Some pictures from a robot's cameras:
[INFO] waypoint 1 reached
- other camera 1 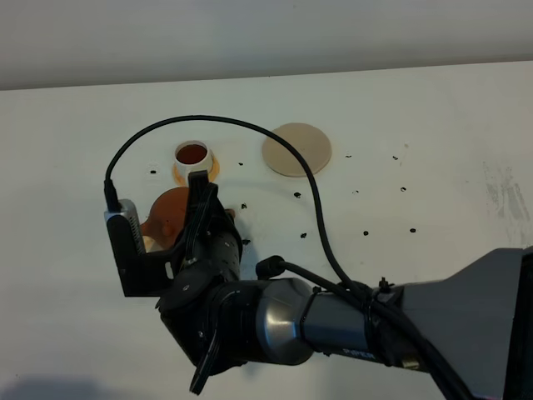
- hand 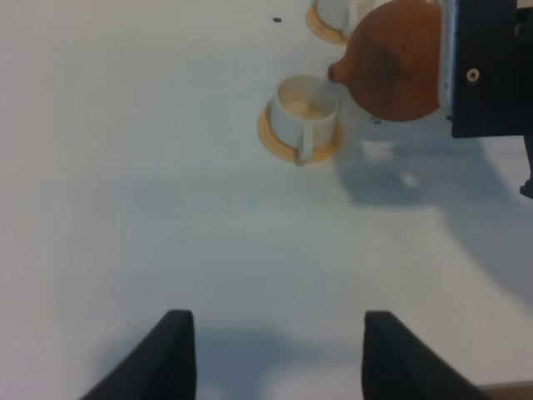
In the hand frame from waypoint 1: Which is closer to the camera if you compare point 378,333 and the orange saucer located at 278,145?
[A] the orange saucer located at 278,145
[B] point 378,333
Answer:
[B] point 378,333
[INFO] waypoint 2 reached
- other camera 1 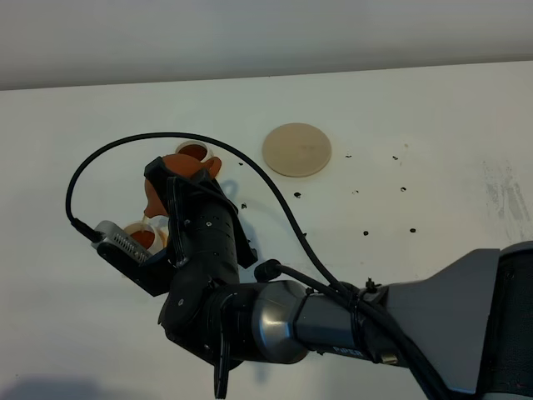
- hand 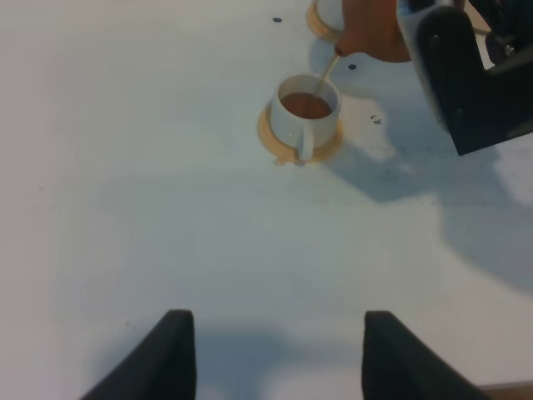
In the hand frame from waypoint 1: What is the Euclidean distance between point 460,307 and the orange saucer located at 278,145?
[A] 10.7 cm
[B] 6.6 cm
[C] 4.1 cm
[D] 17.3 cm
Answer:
[D] 17.3 cm
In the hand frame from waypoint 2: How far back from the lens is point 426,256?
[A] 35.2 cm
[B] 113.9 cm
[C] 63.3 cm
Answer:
[A] 35.2 cm
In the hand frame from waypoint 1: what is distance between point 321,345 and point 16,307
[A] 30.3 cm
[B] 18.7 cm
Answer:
[B] 18.7 cm
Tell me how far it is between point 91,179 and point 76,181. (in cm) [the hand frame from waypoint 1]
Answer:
1.1 cm
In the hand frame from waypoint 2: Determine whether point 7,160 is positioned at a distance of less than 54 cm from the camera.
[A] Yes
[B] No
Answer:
[A] Yes
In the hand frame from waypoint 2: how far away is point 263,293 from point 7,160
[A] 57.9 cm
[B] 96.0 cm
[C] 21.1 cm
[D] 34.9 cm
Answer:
[C] 21.1 cm
